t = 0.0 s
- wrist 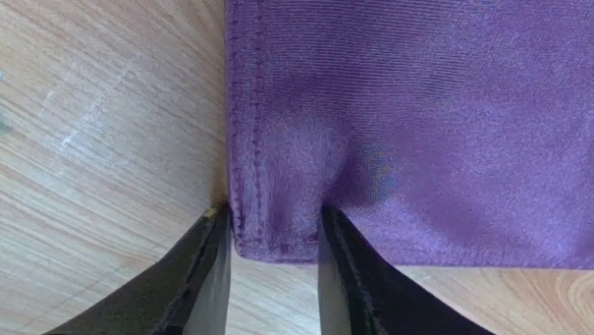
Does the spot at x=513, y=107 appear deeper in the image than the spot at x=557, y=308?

no

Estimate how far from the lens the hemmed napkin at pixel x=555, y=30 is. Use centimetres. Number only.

11.1

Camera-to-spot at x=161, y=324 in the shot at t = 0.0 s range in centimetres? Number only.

8.1

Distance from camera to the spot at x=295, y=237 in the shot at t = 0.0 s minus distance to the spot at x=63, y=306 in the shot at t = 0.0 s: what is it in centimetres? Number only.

-3.3

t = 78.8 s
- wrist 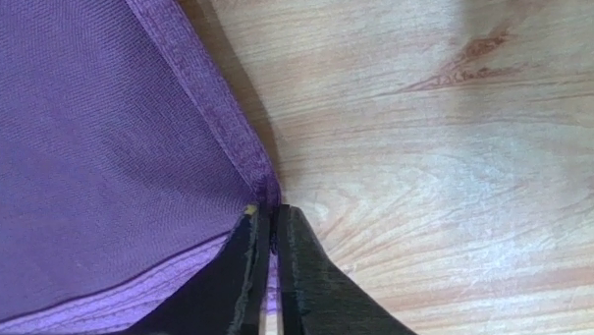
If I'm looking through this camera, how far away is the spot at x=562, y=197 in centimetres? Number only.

16.3

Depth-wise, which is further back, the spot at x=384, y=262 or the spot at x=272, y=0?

spot at x=384, y=262

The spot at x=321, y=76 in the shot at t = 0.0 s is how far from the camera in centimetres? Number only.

11.7

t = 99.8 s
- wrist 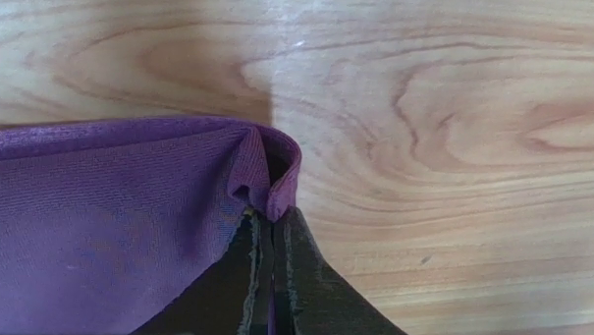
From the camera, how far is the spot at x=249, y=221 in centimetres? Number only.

13.2

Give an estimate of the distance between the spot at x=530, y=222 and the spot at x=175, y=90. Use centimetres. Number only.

11.8

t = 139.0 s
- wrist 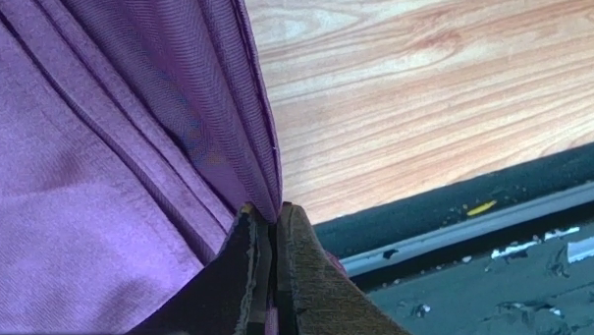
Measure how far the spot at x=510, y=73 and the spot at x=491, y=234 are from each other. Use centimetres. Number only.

7.5

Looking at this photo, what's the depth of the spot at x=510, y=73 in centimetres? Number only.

21.2

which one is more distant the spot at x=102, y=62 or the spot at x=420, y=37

spot at x=420, y=37

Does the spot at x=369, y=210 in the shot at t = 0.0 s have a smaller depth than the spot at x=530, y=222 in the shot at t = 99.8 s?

yes

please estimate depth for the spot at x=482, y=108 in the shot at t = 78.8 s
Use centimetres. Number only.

14.4

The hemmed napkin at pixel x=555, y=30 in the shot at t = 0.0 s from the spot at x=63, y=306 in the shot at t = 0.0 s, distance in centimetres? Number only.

15.0

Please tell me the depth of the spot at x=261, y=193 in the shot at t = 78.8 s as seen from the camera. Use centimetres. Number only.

15.3

